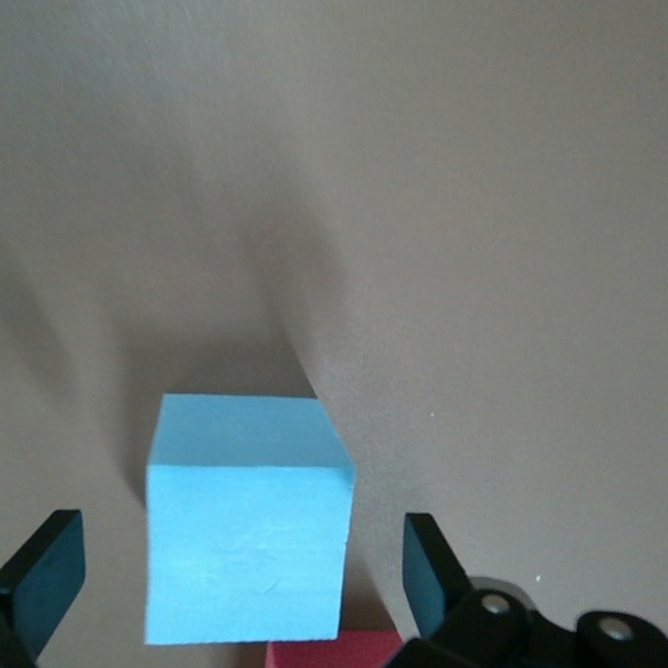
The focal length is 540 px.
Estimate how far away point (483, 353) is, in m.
0.22
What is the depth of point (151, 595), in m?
0.16
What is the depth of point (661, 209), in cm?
21.3
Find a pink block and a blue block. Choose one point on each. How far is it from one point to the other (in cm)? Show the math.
Pink block: at (355, 647), depth ~ 23.6 cm
Blue block: at (249, 479), depth ~ 15.3 cm
Offset in the image plane ~ 10.5 cm
Depth offset = 23.6 - 15.3 = 8.3 cm
Distance = sqrt(offset in the image plane**2 + depth offset**2) = sqrt(10.5**2 + 8.3**2) = 13.4 cm
